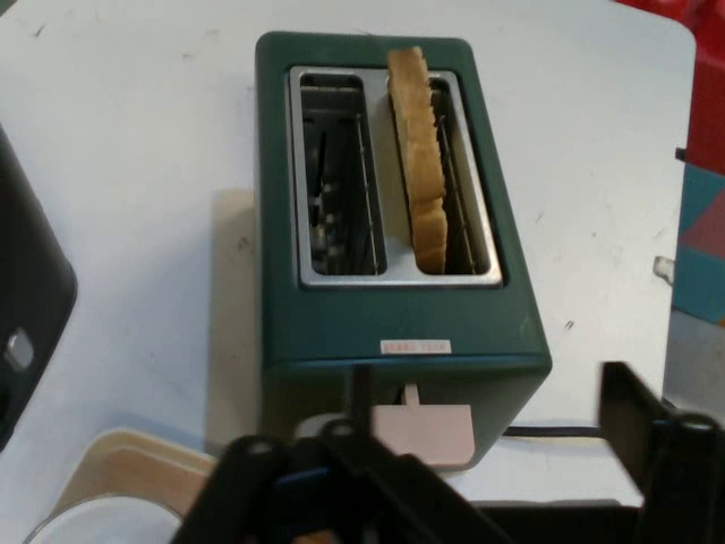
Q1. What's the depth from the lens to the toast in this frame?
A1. approximately 29 cm

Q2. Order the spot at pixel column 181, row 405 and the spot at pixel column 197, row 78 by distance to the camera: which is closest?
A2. the spot at pixel column 181, row 405

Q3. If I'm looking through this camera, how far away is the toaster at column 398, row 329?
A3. approximately 29 cm

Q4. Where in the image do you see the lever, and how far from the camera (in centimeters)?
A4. column 425, row 430, 29 cm

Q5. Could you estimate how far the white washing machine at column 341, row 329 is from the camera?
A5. not visible

